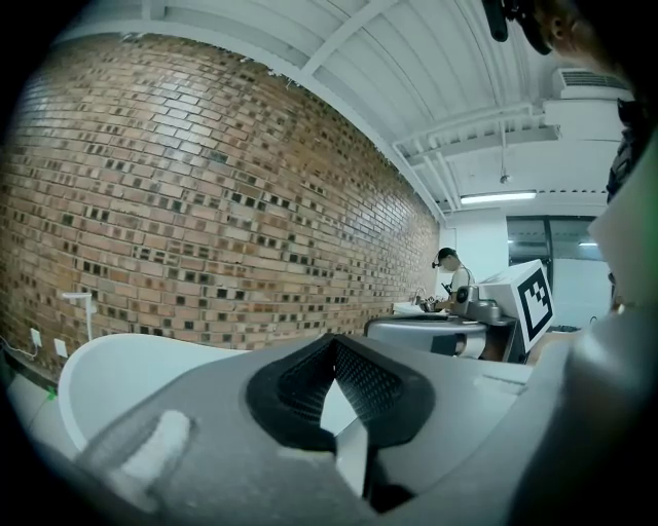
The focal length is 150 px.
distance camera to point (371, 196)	1332 mm
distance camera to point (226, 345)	662 mm
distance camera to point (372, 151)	1334 mm
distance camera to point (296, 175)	870 mm
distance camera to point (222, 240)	650 mm
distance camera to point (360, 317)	1308 mm
